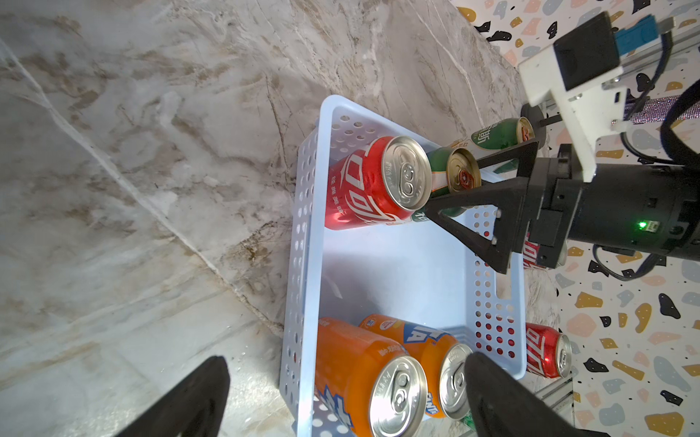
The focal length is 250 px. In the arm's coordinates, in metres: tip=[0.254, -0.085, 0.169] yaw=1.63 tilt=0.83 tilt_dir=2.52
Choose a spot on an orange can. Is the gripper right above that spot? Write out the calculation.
Orange can: pixel (413, 339)
Going straight down, the gripper lands at: (248, 309)
Error right in the image ≈ 0.120 m
Error up in the image ≈ -0.024 m
Image right, in the arm's axes = (cos(yaw), sin(yaw)) = (cos(1.63), sin(1.63)) = (-0.059, 0.998)
Image up, in the arm's axes = (-sin(yaw), cos(yaw)) = (-0.998, -0.059)
Move = error right × image right + error up × image up = 0.120 × (-0.059, 0.998) + (-0.024) × (-0.998, -0.059) = (0.017, 0.121) m
Target = tip + move = (0.254, -0.085) + (0.017, 0.121) = (0.271, 0.036) m
Distance to move = √(0.017² + 0.121²) = 0.122 m
Lined up (within 0.02 m)? 0.122 ≥ 0.02, so no
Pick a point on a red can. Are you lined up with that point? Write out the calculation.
Red can: pixel (363, 185)
Going straight down, the gripper lands at: (248, 309)
Error right in the image ≈ 0.052 m
Error up in the image ≈ 0.091 m
Image right, in the arm's axes = (cos(yaw), sin(yaw)) = (cos(1.63), sin(1.63)) = (-0.059, 0.998)
Image up, in the arm's axes = (-sin(yaw), cos(yaw)) = (-0.998, -0.059)
Move = error right × image right + error up × image up = 0.052 × (-0.059, 0.998) + 0.091 × (-0.998, -0.059) = (-0.094, 0.047) m
Target = tip + move = (0.254, -0.085) + (-0.094, 0.047) = (0.160, -0.038) m
Distance to move = √((-0.094)² + 0.047²) = 0.105 m
Lined up (within 0.02 m)? 0.105 ≥ 0.02, so no
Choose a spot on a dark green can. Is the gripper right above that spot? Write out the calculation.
Dark green can: pixel (492, 134)
Going straight down, the gripper lands at: (248, 309)
Error right in the image ≈ 0.266 m
Error up in the image ≈ 0.192 m
Image right, in the arm's axes = (cos(yaw), sin(yaw)) = (cos(1.63), sin(1.63)) = (-0.059, 0.998)
Image up, in the arm's axes = (-sin(yaw), cos(yaw)) = (-0.998, -0.059)
Move = error right × image right + error up × image up = 0.266 × (-0.059, 0.998) + 0.192 × (-0.998, -0.059) = (-0.207, 0.254) m
Target = tip + move = (0.254, -0.085) + (-0.207, 0.254) = (0.047, 0.169) m
Distance to move = √((-0.207)² + 0.254²) = 0.328 m
Lined up (within 0.02 m)? 0.328 ≥ 0.02, so no
